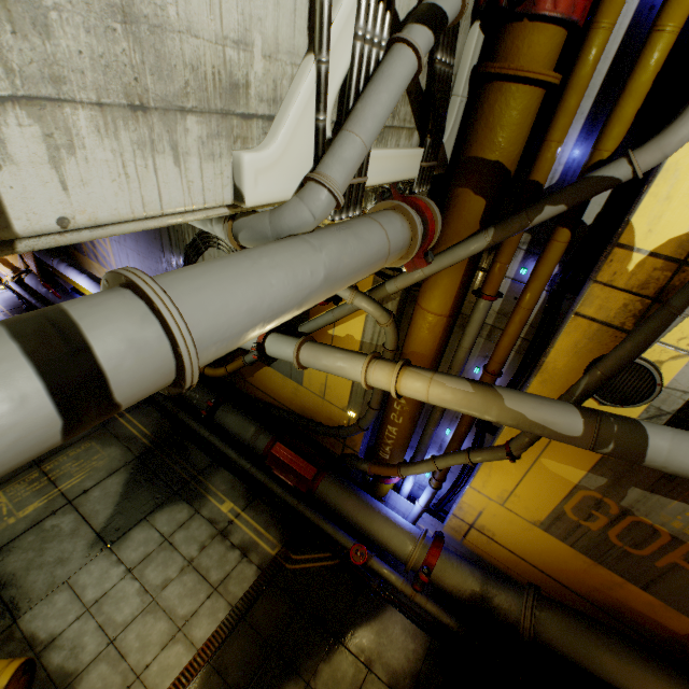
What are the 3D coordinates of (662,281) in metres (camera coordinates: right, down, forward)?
(3.65, -0.72, 3.96)

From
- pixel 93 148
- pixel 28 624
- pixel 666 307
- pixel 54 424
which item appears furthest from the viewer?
pixel 28 624

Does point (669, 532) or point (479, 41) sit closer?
point (479, 41)

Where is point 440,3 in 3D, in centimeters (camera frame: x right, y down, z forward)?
(70, -248, 251)

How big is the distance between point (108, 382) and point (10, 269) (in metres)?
17.1

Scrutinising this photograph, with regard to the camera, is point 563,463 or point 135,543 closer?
point 563,463

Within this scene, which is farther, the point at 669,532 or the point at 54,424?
the point at 669,532

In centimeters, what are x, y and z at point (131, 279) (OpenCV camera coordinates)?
(-89, -27, 144)

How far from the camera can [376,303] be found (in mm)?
5539

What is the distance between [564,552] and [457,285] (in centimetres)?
537

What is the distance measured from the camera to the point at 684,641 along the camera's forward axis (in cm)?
572

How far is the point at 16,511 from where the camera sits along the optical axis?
7172 mm

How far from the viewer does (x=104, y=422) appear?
363 inches

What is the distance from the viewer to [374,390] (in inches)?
272

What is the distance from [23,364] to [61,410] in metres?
0.19

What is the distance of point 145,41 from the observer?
1.44 m

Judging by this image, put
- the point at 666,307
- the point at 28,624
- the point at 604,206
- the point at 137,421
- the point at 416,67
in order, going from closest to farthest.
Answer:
the point at 416,67 → the point at 666,307 → the point at 604,206 → the point at 28,624 → the point at 137,421

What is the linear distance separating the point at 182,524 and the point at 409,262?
735cm

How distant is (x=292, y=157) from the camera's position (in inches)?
89.0

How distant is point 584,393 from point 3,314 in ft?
56.4

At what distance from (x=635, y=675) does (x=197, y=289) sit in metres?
8.02

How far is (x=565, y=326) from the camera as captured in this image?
4715 mm

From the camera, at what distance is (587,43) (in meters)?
3.53
